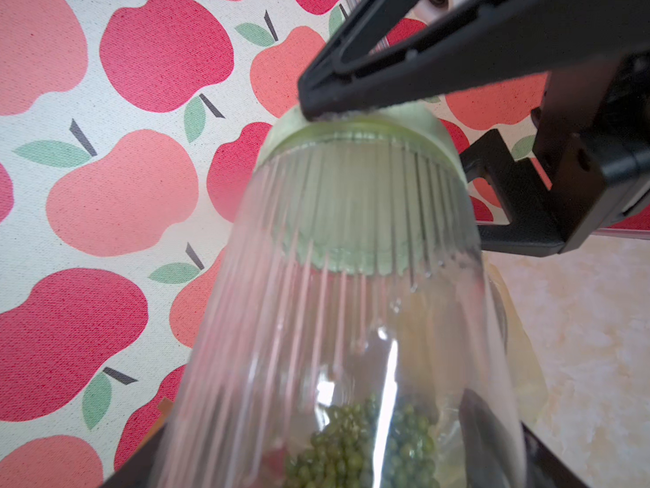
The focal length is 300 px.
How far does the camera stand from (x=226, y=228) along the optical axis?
0.508 metres

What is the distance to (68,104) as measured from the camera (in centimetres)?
38.9

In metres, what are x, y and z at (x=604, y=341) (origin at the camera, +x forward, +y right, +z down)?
(0.401, 0.397, 0.130)

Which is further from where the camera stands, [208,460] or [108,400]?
[108,400]

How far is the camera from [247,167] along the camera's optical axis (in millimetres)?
521

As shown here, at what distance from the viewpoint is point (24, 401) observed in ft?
1.249

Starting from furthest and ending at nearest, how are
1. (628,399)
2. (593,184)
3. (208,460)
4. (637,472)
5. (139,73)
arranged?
(139,73)
(628,399)
(637,472)
(593,184)
(208,460)

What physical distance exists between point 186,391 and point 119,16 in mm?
534

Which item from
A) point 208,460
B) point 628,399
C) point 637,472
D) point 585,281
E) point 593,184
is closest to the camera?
point 208,460

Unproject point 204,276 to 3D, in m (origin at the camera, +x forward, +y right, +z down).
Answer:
(0.493, -0.192, 0.048)

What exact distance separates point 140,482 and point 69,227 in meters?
0.443

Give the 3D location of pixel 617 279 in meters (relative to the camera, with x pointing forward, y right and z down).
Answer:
(0.444, 0.466, 0.053)

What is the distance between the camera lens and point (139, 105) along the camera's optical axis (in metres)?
0.430

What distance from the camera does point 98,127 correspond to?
0.407 metres

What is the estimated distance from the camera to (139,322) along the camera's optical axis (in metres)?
0.444

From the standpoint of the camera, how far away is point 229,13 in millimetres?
481

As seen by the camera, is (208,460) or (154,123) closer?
(208,460)

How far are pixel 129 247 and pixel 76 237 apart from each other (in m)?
0.057

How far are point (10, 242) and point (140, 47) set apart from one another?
0.940ft

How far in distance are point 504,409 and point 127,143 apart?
20.03 inches

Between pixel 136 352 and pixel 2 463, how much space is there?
0.519 ft

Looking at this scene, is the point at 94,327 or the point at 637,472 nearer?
the point at 637,472

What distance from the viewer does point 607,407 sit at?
35.4 centimetres
